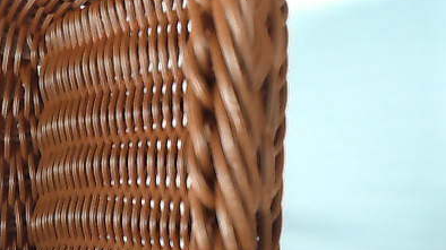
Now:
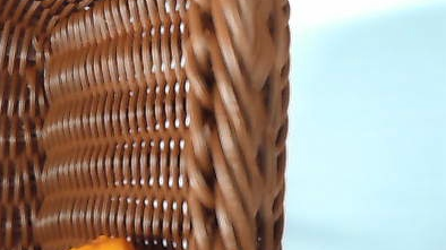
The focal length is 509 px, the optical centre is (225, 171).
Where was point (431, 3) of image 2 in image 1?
out of view
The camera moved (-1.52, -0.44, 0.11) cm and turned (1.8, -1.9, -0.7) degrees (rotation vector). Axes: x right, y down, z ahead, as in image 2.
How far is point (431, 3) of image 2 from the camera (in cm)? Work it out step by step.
Match in image 1: out of view, so can't triangulate
Depth ≈ 34.8 cm
